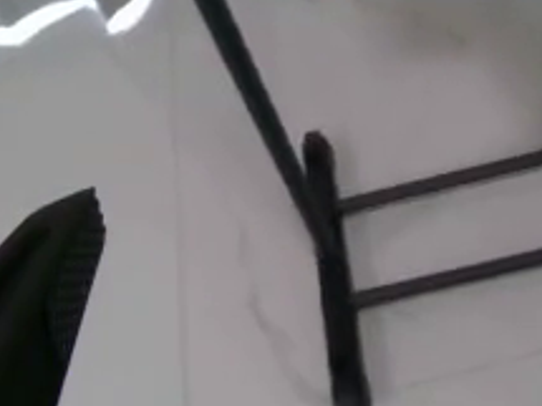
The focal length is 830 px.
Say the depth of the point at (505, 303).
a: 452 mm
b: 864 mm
b
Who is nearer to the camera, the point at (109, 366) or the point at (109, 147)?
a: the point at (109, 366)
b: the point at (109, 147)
a
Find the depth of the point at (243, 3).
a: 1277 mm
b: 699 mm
a
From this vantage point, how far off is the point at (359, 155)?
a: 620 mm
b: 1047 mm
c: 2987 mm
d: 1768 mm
b
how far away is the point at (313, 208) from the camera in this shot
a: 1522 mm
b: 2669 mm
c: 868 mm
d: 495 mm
c
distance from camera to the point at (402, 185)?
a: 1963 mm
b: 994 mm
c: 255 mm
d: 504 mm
b
